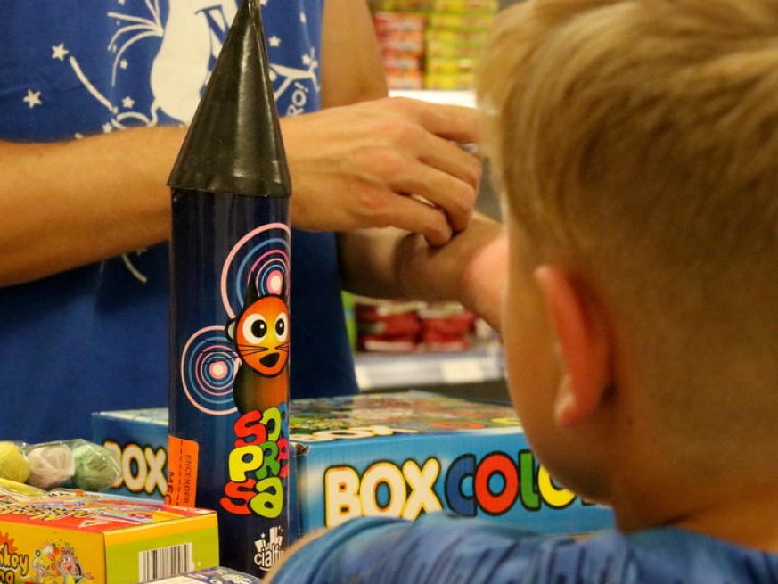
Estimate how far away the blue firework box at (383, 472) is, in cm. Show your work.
Edge pixels: (111, 492), (557, 485)
Physical size ≈ 27.3 cm
Apparent size = √((557 − 111)² + (492 − 485)²) = 446 px
Focal length ≈ 2670 px
Distance from the camera = focal length × physical size ÷ apparent size = 2670 × 27.3 ÷ 446 = 163.4 cm
